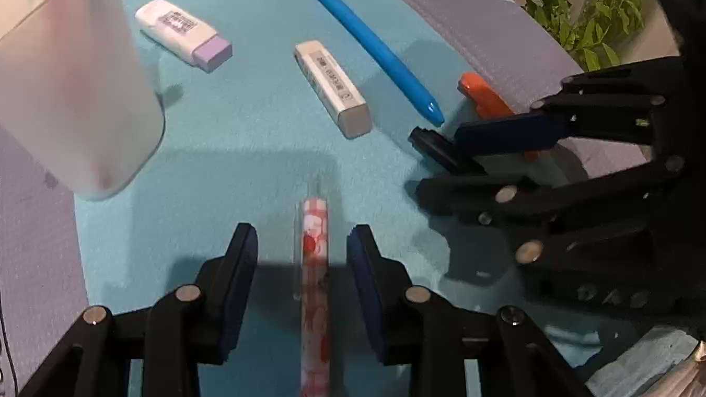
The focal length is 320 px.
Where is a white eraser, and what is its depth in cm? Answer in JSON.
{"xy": [328, 81], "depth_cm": 16.0}
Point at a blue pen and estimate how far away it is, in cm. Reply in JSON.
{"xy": [386, 60], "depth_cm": 17.9}
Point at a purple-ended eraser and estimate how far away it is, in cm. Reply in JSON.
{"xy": [216, 50], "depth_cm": 16.9}
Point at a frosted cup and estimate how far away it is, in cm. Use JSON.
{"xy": [65, 81], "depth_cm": 8.0}
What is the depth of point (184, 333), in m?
0.062
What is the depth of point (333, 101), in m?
0.154
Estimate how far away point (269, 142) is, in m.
0.151
